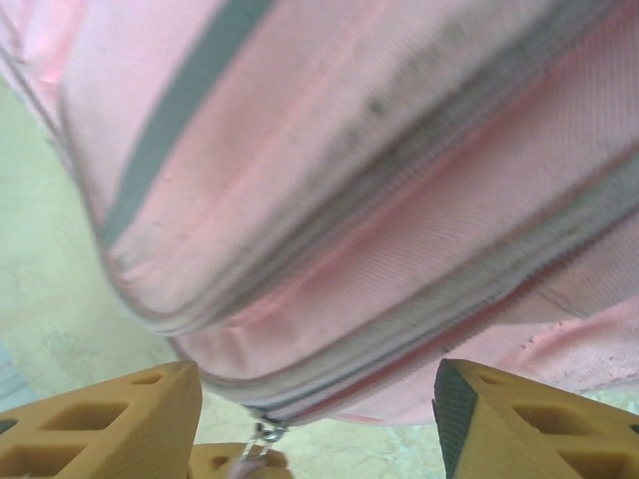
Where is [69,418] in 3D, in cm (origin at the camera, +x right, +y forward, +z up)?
(-4.5, 6.9, -3.2)

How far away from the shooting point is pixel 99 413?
72 mm

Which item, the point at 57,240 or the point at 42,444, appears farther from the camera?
the point at 57,240

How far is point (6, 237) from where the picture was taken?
48.2 centimetres

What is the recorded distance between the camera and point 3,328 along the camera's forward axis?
600mm

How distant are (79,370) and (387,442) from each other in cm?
43.7

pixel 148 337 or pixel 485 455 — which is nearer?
pixel 485 455

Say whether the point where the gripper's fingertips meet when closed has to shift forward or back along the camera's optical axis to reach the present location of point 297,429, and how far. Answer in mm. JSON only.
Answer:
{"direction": "forward", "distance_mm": 229}

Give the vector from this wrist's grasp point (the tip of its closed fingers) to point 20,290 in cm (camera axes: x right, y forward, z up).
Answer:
(-40.5, 42.5, -3.5)

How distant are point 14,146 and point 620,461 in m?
0.51

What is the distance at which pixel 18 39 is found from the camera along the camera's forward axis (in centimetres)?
22.2

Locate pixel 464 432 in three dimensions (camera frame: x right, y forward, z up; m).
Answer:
(0.029, 0.079, -0.040)

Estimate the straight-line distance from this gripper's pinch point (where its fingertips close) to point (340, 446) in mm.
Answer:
243

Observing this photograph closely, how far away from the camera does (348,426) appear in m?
0.29

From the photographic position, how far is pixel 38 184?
0.40 metres

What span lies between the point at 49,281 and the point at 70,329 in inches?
2.58

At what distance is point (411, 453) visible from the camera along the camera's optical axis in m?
0.27

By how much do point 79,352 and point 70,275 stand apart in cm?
12.0

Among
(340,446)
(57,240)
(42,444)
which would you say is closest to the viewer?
(42,444)

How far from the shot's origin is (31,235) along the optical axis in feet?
1.47

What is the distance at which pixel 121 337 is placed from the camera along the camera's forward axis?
1.391 ft

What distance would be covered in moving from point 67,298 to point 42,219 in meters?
0.10

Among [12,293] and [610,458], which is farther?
[12,293]

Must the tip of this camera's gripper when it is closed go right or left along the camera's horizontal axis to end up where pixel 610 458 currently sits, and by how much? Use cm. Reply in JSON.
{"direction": "right", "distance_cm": 4.3}

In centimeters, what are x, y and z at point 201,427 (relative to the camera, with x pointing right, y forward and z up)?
(-12.4, 39.9, -19.5)

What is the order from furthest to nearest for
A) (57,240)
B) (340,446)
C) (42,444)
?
(57,240) > (340,446) > (42,444)
